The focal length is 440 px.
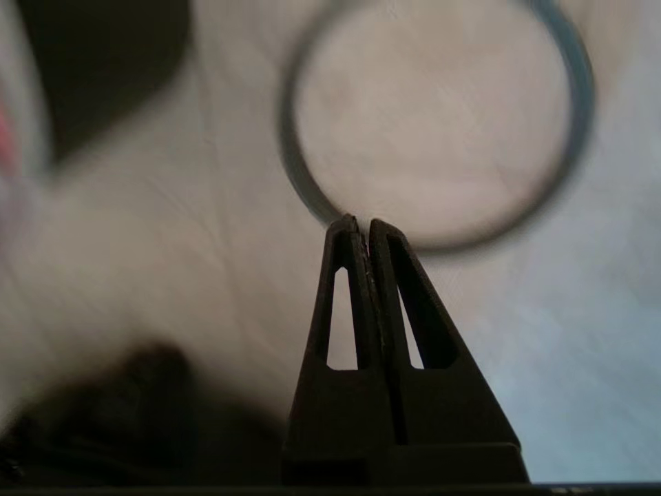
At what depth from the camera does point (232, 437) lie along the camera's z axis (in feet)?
1.776

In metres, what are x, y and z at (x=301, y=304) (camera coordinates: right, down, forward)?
(-0.035, 0.065, 0.515)

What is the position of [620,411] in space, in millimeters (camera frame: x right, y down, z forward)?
(349, 197, 523)

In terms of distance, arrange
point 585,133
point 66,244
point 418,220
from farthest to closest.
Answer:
point 66,244 → point 418,220 → point 585,133

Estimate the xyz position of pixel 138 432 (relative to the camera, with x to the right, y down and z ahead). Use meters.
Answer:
(-0.211, 0.202, 0.478)

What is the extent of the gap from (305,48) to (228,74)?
0.241 feet

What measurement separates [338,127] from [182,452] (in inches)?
15.07

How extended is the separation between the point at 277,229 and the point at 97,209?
0.207 metres

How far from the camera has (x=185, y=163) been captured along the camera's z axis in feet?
1.434

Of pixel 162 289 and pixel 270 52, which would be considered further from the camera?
pixel 162 289

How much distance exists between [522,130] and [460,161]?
56 millimetres

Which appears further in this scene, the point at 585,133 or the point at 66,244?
the point at 66,244

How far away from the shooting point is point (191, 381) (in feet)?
2.048

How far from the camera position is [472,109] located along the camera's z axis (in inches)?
14.32

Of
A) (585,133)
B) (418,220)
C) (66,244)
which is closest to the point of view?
(585,133)

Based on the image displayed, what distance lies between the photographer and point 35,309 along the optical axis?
1.975 ft

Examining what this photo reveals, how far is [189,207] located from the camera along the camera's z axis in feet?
1.527

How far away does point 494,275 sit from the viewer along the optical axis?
0.446 metres

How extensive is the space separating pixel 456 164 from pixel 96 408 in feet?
1.538

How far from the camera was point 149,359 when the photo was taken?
0.549 metres

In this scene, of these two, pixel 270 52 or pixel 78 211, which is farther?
pixel 78 211

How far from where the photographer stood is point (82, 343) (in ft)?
2.054

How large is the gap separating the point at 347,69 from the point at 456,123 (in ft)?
0.336
